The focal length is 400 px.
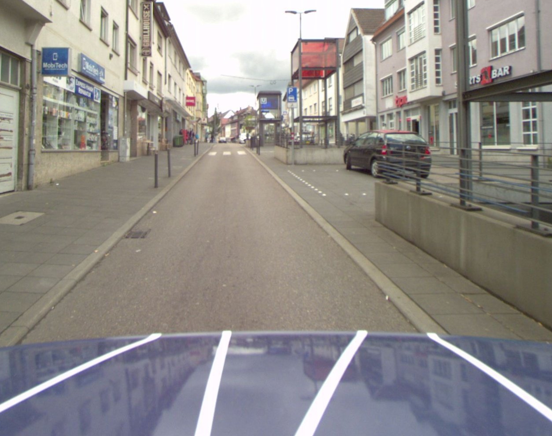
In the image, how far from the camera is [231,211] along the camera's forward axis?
319 inches

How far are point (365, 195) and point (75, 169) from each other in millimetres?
8402

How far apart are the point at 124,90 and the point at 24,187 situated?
30.7 ft

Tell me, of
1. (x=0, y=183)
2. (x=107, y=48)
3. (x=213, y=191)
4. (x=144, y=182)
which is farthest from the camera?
(x=107, y=48)

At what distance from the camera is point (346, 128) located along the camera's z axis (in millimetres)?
43610

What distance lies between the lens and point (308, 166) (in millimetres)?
16327

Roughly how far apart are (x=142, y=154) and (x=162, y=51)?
33.3 ft

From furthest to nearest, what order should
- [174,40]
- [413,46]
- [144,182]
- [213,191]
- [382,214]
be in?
[174,40], [413,46], [144,182], [213,191], [382,214]

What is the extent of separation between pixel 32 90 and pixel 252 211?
19.0 ft

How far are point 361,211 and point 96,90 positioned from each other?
33.8 feet

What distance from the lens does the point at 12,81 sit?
7995 mm

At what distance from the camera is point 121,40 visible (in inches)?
610

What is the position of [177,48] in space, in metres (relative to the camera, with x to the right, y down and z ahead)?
(-8.84, -15.14, 33.34)

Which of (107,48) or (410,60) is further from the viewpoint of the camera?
(410,60)

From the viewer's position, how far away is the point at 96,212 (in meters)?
7.75

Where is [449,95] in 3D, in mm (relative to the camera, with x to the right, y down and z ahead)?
(9796, -6966, 23118)

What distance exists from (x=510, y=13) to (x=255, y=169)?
1325 cm

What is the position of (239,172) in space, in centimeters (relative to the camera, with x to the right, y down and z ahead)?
(-137, -167, 1480)

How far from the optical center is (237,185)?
38.6 ft

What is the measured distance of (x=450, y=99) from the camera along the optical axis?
23.6 m

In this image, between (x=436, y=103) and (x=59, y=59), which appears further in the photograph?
(x=436, y=103)

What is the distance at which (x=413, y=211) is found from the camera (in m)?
5.28

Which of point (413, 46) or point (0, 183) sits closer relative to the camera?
point (0, 183)
